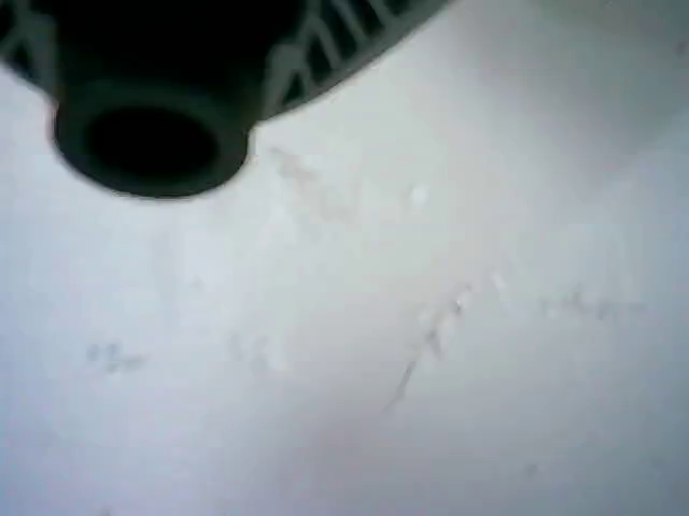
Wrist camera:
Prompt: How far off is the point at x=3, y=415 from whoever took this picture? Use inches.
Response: 8.4 inches

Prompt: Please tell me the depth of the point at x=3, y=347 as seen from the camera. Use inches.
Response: 8.2 inches

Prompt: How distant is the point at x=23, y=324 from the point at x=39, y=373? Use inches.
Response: 0.9 inches

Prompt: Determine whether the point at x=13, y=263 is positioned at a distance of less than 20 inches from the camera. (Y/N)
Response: Y

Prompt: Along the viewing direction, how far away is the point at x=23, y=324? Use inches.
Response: 8.2 inches

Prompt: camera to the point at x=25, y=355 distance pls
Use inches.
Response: 8.3 inches

